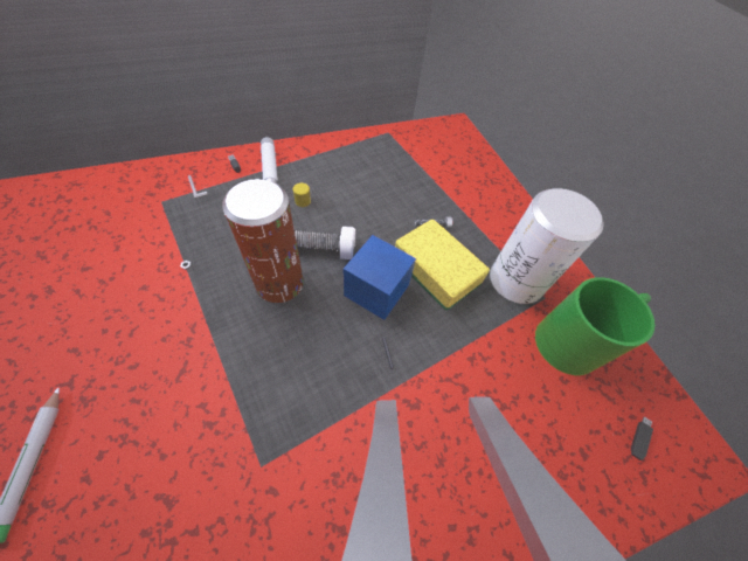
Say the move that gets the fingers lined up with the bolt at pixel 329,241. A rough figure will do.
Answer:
Left 7 centimeters; up 2 centimeters
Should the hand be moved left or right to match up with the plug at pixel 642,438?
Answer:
Right
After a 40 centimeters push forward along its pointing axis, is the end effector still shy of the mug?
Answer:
No
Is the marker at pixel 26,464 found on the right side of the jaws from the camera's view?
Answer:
No
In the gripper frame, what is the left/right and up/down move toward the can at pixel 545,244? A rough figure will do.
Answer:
Right 14 centimeters; up 3 centimeters
